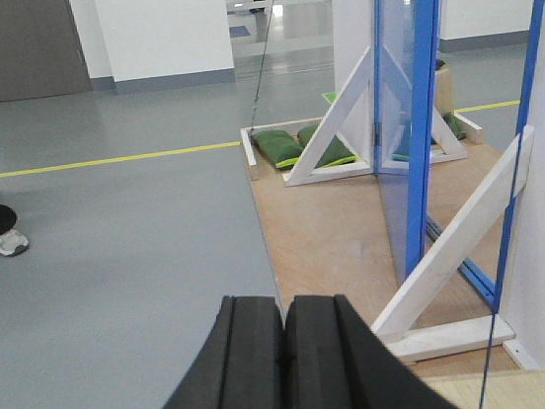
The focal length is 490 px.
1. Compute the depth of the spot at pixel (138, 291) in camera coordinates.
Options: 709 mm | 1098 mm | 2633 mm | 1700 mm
1700 mm
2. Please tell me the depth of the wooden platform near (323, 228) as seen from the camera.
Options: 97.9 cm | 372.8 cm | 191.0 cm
191.0 cm
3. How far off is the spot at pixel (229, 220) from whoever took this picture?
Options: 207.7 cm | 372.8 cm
207.7 cm
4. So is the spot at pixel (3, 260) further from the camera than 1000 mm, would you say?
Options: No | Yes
Yes
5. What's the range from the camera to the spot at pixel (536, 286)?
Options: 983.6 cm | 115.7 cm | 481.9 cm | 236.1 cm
115.7 cm
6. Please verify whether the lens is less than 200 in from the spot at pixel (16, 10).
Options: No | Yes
Yes
